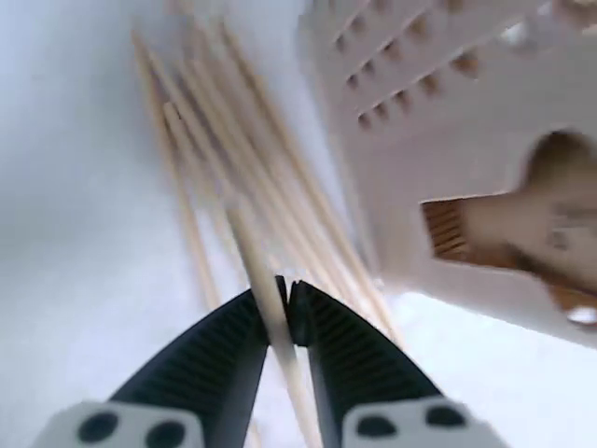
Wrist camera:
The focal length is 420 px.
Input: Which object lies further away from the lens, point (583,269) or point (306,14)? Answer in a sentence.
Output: Point (306,14) is further.
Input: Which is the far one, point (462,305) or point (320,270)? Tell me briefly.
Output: Point (320,270).
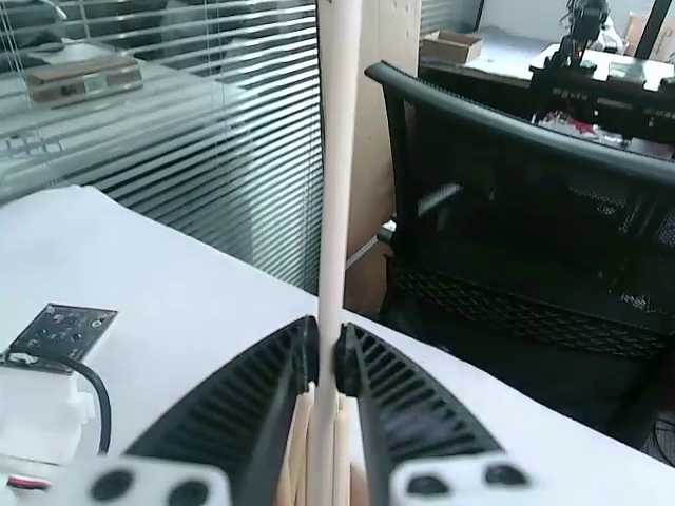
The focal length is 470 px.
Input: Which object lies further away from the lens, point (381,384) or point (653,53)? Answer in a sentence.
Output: Point (653,53) is further.
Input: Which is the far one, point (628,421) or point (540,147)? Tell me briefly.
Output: Point (628,421).
